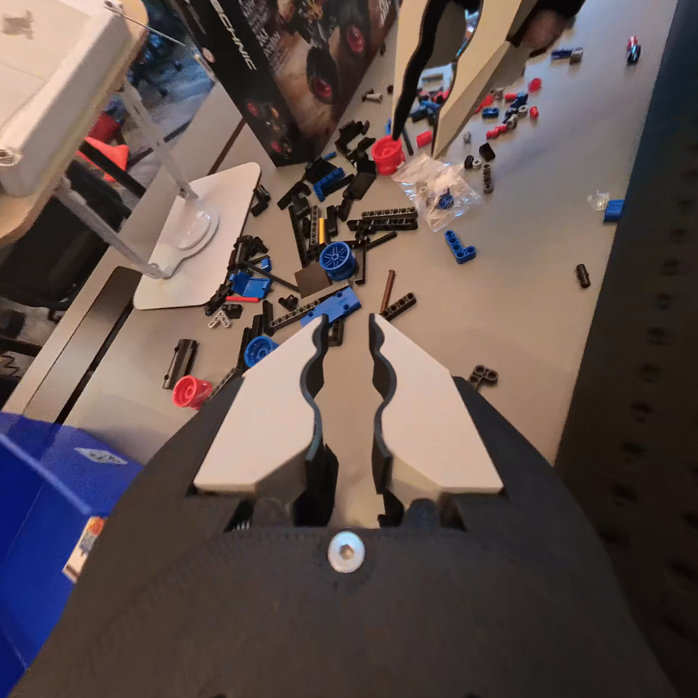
Can you tell me which is farther away, the spot at <100, 208> or the spot at <590, 137>?
A: the spot at <590, 137>
B: the spot at <100, 208>
B

Tell me how far into the scene the spot at <604, 304> sits, measured from the camera.
A: 57.6 centimeters
B: 18.1 centimeters
C: 32.3 centimeters
B

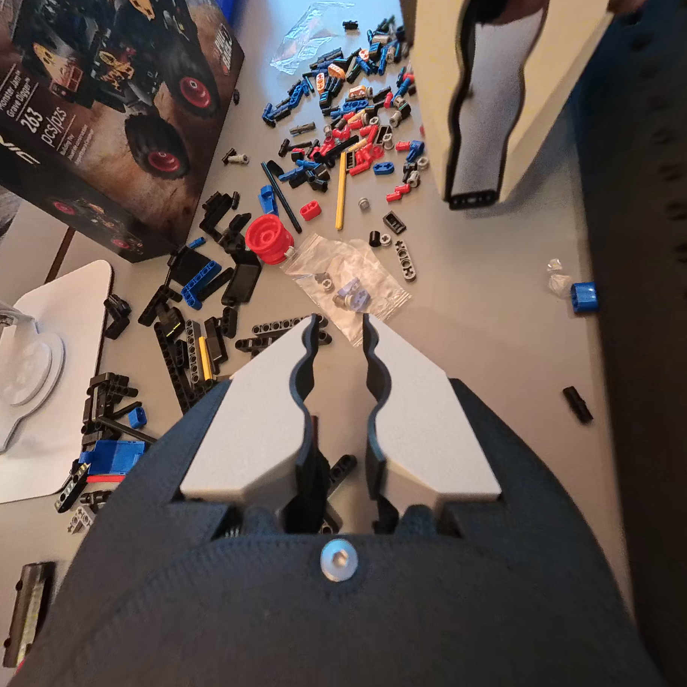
Can you tell me which is farther away, the spot at <86, 135> or the spot at <435, 385>?
A: the spot at <435, 385>
B: the spot at <86, 135>
B

Tell me how far into the scene the spot at <323, 293> sits, measured from the camera.
A: 13.4 centimeters
B: 8.7 centimeters
C: 20.6 centimeters
C

